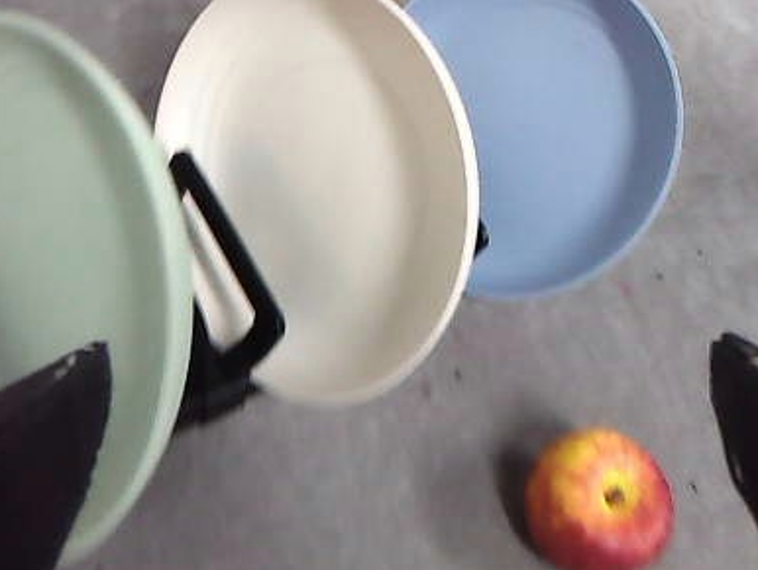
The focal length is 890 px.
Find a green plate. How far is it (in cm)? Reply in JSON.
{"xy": [20, 221], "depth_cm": 36.3}
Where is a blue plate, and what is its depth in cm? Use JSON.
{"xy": [558, 59], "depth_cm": 52.1}
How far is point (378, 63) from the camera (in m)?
0.398
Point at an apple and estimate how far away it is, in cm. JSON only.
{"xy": [597, 492], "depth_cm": 44.7}
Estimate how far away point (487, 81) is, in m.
0.537
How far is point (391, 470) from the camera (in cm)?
47.3
